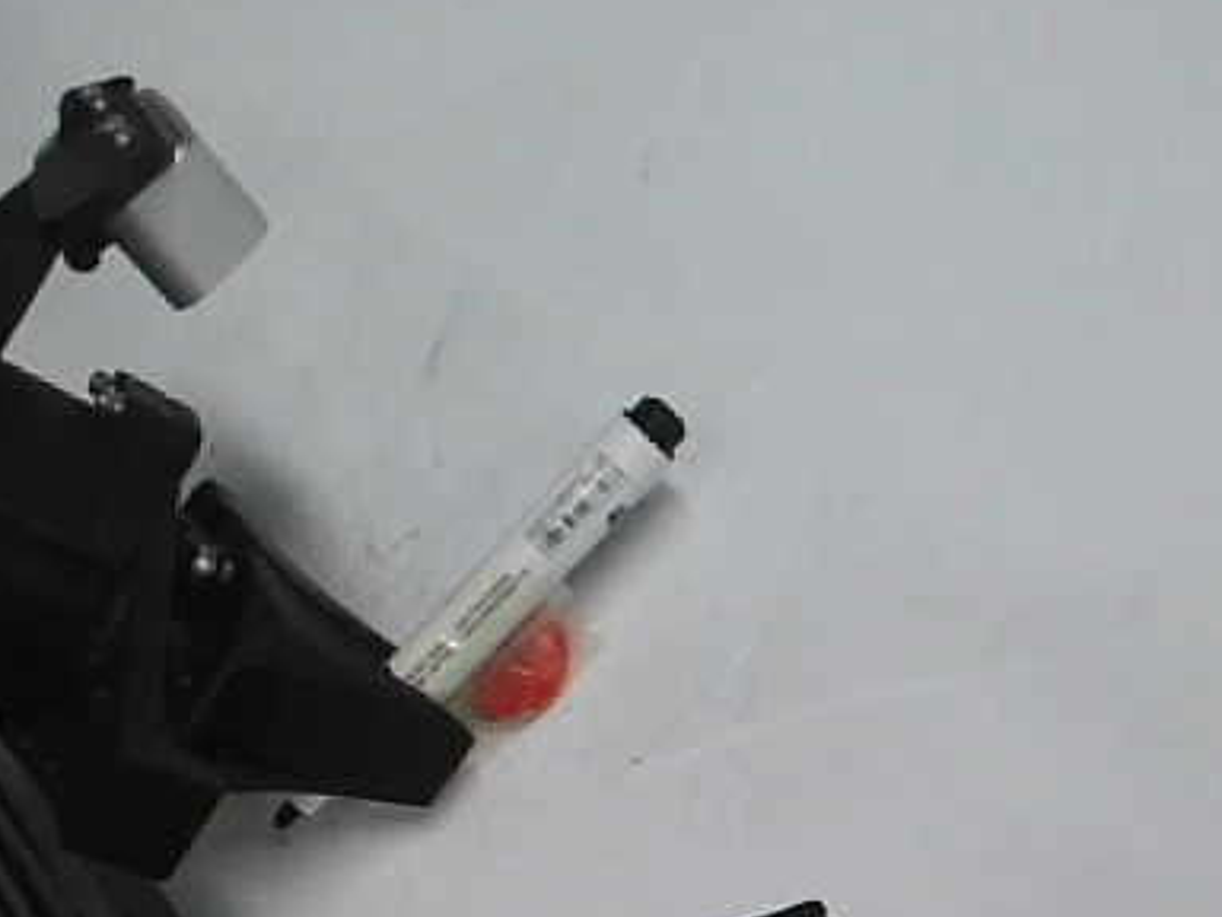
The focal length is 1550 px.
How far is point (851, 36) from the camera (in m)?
0.363
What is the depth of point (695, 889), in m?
0.309
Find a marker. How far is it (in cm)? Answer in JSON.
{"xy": [539, 561], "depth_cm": 33.5}
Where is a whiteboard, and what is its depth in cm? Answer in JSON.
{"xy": [1109, 386], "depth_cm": 30.5}
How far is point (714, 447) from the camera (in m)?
0.342
